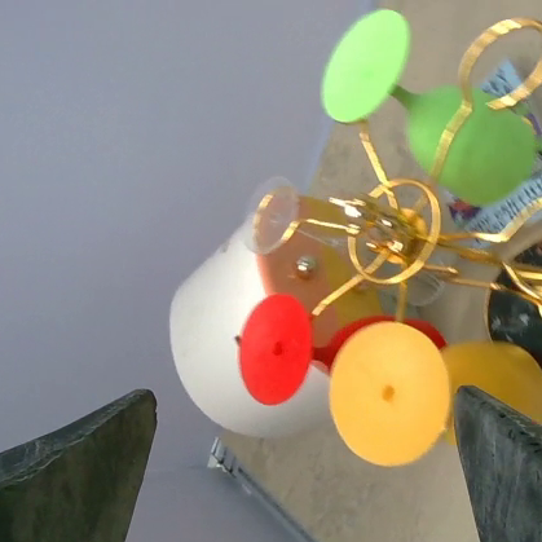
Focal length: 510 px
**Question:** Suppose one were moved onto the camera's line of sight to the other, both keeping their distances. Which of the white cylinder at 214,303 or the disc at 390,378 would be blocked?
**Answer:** the white cylinder

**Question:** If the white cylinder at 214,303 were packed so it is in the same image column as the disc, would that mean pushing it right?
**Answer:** yes

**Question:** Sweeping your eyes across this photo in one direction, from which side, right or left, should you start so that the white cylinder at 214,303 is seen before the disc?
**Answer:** left

